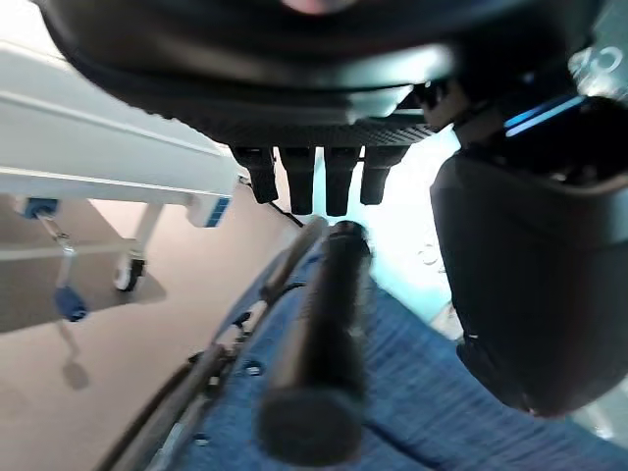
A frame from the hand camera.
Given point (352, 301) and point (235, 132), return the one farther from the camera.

point (352, 301)

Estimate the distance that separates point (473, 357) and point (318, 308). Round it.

4cm

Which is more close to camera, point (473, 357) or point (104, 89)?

point (104, 89)

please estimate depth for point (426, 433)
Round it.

24cm

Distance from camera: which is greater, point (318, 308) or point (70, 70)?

point (70, 70)

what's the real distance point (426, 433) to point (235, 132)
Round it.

27cm

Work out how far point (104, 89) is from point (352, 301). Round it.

8cm

